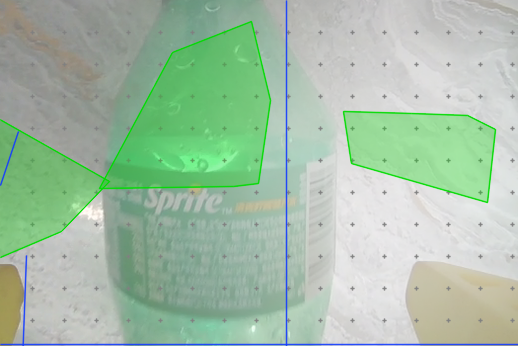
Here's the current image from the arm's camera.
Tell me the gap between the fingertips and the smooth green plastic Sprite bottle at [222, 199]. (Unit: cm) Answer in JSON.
{"answer_cm": 3.0}
